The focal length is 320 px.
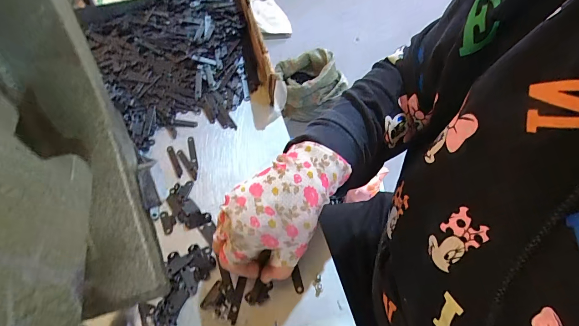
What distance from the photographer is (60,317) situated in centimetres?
8.7

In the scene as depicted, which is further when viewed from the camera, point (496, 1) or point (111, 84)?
point (111, 84)

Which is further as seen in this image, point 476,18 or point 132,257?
point 476,18

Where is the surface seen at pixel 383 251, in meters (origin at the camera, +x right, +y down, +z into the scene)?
(0.127, 0.119, 0.438)

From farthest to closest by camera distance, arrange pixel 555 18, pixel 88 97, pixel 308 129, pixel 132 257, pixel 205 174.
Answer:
pixel 205 174 > pixel 308 129 > pixel 555 18 > pixel 132 257 > pixel 88 97

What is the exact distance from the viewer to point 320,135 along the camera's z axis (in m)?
0.32

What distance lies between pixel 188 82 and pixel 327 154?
289 mm

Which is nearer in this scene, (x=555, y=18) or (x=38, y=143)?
(x=38, y=143)

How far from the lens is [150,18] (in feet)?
1.84

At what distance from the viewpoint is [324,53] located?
1.38 meters

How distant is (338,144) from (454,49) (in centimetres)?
12.4

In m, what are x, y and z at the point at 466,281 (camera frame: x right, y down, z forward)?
(0.134, 0.090, 0.245)

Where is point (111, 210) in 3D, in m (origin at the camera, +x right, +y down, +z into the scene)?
(-0.083, 0.022, 0.151)

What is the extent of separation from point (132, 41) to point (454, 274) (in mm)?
556

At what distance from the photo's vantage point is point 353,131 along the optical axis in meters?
0.31

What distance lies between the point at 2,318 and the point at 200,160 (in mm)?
344

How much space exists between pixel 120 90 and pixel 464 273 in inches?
18.79

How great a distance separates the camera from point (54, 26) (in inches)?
4.88

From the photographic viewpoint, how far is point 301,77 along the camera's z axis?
1.53 m

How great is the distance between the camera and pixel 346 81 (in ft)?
4.56

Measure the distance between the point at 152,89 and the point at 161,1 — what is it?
0.20 meters

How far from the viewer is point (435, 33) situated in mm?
313

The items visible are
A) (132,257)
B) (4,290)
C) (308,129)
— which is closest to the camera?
(4,290)
